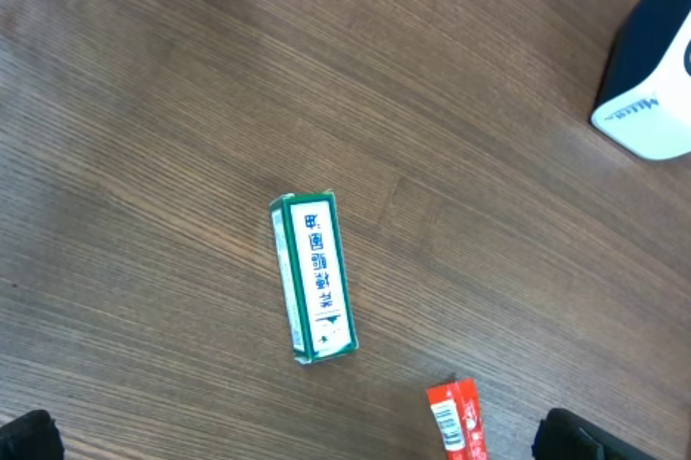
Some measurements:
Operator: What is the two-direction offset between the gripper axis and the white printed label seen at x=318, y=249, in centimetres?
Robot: 1.0 to the right, 3.9 down
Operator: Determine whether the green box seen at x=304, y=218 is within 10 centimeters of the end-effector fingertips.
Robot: no
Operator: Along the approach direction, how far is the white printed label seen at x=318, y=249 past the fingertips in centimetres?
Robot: 17.8
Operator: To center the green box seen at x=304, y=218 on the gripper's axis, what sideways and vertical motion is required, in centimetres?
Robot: 0.2 to the right, 2.3 down
